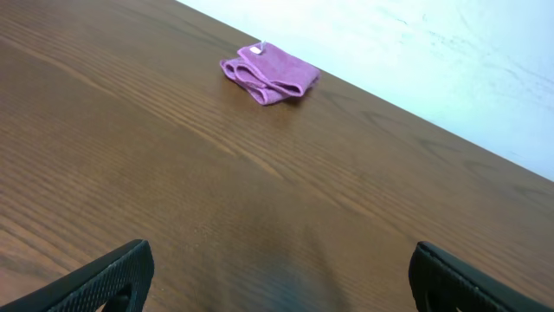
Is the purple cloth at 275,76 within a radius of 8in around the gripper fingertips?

no

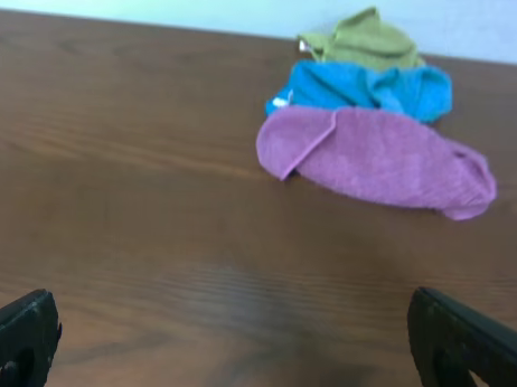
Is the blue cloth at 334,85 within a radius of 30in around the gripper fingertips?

yes

